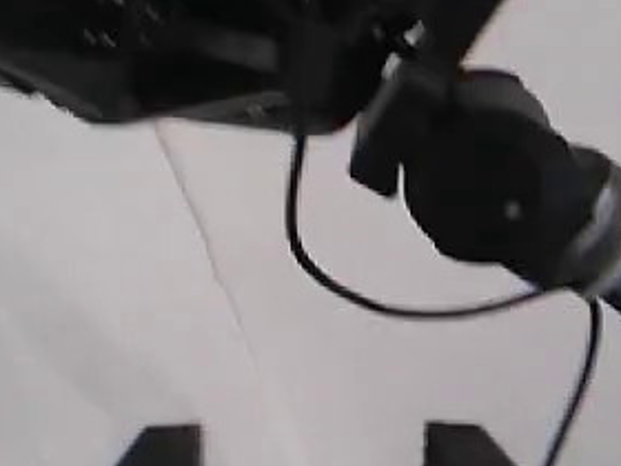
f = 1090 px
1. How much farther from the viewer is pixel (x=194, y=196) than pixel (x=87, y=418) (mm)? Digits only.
267
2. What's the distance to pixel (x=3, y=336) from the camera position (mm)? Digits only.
604
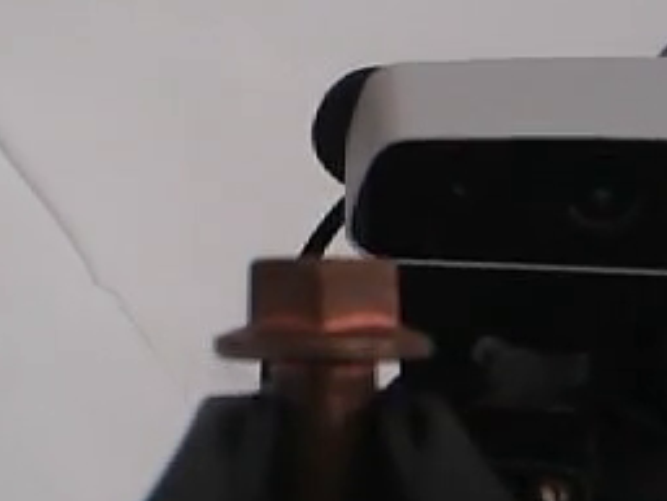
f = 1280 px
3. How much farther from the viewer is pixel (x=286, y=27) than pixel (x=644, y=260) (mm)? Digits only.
548
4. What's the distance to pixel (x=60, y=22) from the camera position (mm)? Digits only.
760
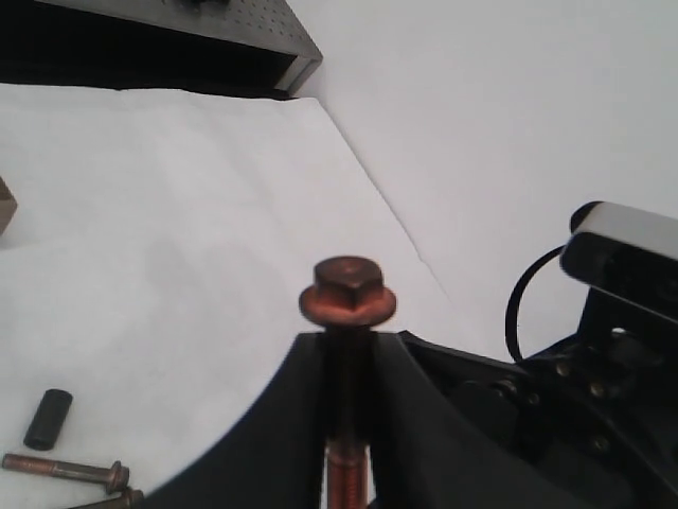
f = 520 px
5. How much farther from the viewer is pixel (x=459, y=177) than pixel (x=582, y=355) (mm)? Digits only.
523
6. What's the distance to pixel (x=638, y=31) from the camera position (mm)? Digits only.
571
